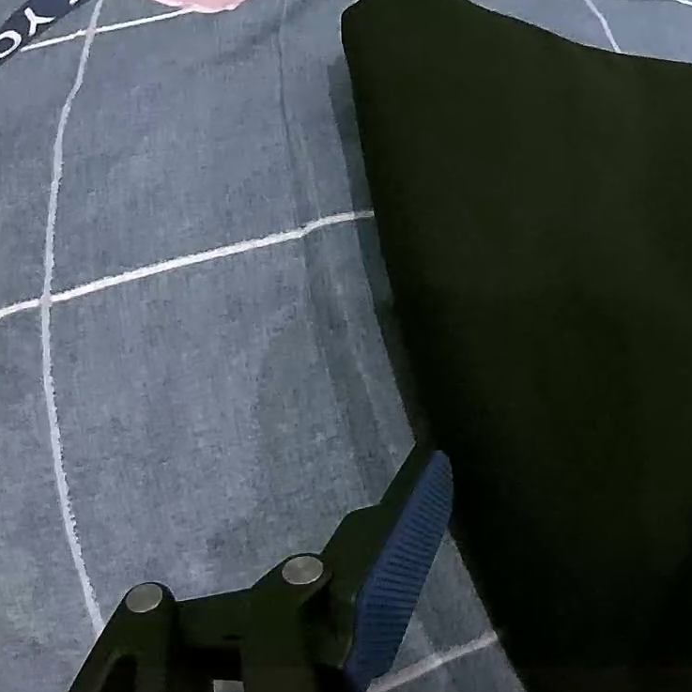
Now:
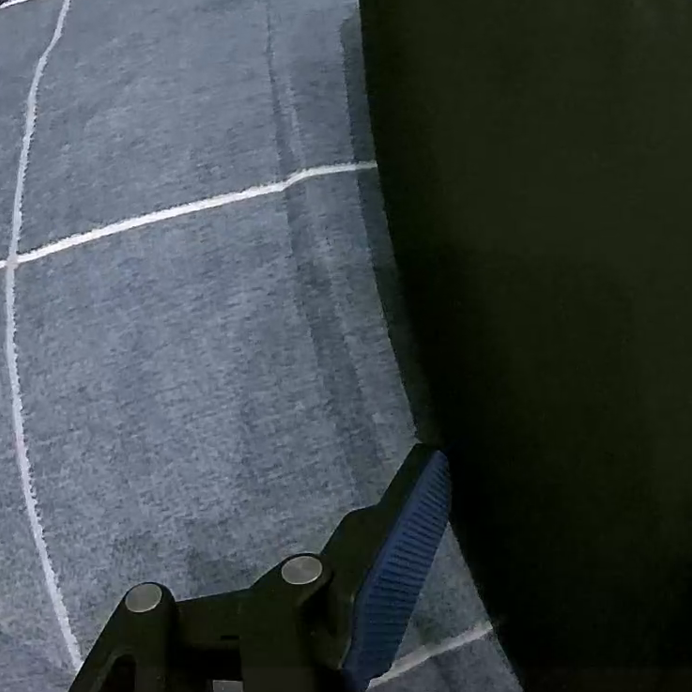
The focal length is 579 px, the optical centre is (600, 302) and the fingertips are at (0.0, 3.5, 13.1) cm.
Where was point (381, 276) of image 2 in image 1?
[384, 316]
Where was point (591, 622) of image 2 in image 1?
[586, 630]
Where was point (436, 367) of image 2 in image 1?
[433, 397]
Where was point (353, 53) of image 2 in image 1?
[350, 111]
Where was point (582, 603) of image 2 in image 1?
[578, 613]
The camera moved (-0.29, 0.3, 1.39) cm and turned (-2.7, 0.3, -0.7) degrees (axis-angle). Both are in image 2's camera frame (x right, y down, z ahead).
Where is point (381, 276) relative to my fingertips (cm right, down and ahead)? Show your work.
Same point in image 1: (384, 316)
Lens distortion: too large to triangulate
Depth ~ 14.4 cm
Right of the camera ~ -5.7 cm
Down from the camera ~ -0.7 cm
From the fingertips = (right, down, depth) - fingertips = (-5.7, -0.7, 14.4) - (0.0, 3.5, 13.1) = (-5.7, -4.2, 1.3) cm
Between the fingers? no
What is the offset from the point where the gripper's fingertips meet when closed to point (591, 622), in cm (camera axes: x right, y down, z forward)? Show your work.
Same point in image 1: (586, 630)
Lens distortion: too large to triangulate
Depth ~ 11.1 cm
Right of the camera ~ -0.2 cm
Down from the camera ~ 6.9 cm
From the fingertips = (right, down, depth) - fingertips = (-0.2, 6.9, 11.1) - (0.0, 3.5, 13.1) = (-0.2, 3.4, -2.0) cm
Between the fingers? no
